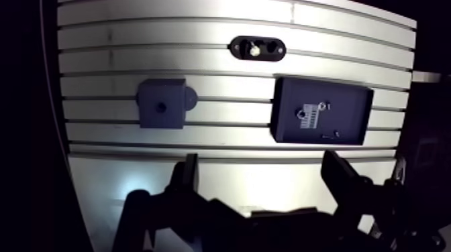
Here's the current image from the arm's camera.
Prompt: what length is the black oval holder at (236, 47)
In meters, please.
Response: Maybe 0.108 m.

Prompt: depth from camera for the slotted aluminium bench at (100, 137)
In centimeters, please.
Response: Approximately 51.0 cm.

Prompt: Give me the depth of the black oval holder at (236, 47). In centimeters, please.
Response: Close to 44.9 cm.

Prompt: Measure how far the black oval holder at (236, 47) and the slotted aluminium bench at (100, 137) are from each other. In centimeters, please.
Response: Around 33.3 cm, point to point.

